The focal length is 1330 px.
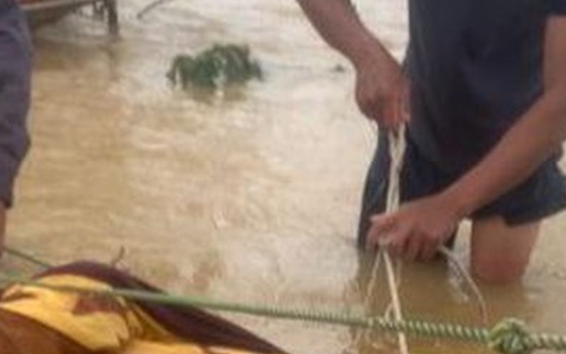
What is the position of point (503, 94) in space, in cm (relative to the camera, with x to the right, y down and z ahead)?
(65, -24, 391)

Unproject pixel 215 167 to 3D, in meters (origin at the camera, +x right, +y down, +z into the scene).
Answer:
(-0.28, -0.04, 5.53)

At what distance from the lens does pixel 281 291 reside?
412cm

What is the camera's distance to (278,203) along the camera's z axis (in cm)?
506

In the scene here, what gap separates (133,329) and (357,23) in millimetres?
1169

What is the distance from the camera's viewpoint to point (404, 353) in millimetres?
2890

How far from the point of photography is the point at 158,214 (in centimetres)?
481

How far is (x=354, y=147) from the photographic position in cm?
615

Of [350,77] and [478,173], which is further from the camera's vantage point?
[350,77]

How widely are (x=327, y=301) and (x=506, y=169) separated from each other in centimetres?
96

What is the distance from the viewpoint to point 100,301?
2907 mm

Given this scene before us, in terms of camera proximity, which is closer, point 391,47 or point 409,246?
point 409,246

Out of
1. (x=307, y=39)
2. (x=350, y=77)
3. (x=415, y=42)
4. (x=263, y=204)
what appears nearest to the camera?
(x=415, y=42)

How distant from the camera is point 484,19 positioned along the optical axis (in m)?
3.77

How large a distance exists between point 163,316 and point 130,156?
8.53 feet

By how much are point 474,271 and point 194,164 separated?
1668 mm

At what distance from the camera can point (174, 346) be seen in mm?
3021

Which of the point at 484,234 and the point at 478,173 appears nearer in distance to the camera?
the point at 478,173

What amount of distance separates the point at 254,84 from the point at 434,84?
359cm

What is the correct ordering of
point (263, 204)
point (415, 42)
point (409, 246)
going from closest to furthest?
point (409, 246) → point (415, 42) → point (263, 204)

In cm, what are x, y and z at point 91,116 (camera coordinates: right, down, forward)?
(-92, -29, 642)

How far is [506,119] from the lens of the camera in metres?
3.95

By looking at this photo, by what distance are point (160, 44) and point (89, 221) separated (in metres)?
4.35
